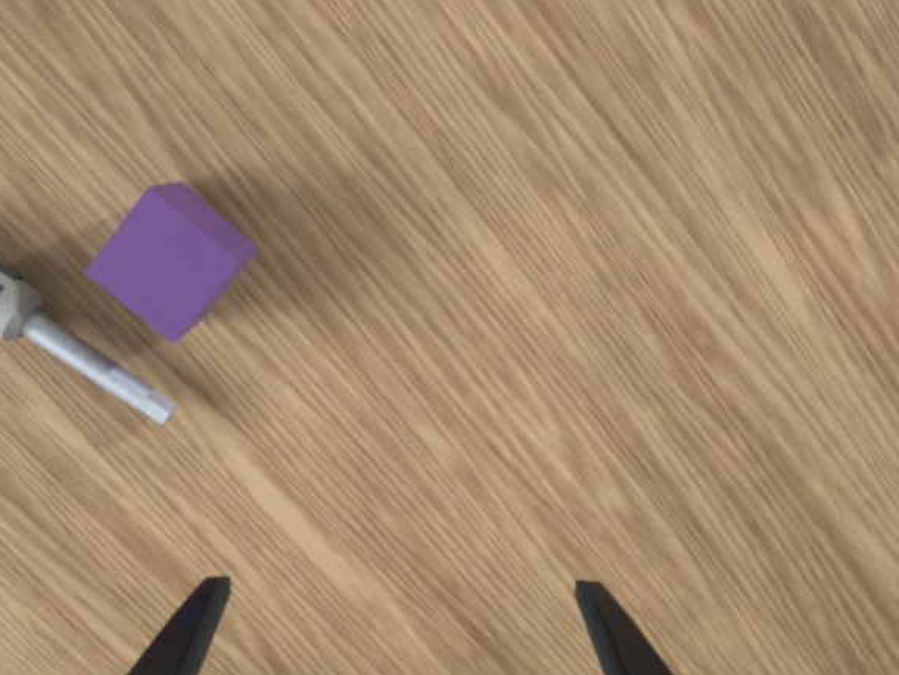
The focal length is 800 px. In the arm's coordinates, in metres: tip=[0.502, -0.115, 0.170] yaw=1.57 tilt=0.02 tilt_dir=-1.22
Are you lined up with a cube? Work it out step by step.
Cube: at (171, 258)
Where the gripper would land: (409, 412)
Gap right in the picture: about -0.070 m
Gap up in the picture: about 0.056 m
Picture right, in the arm's axes = (cos(yaw), sin(yaw)) = (cos(1.57), sin(1.57)) = (0.001, 1.000)
Picture up, in the arm's axes = (-sin(yaw), cos(yaw)) = (-1.000, 0.001)
Move = gap right * picture right + gap up * picture up = -0.070 * (0.001, 1.000) + 0.056 * (-1.000, 0.001) = (-0.056, -0.070) m
New position = tip + move = (0.502, -0.115) + (-0.056, -0.070) = (0.446, -0.185) m
Distance to move = sqrt((-0.056)^2 + (-0.070)^2) = 0.090 m
Lined up (within 0.02 m)? 0.090 >= 0.02, so no
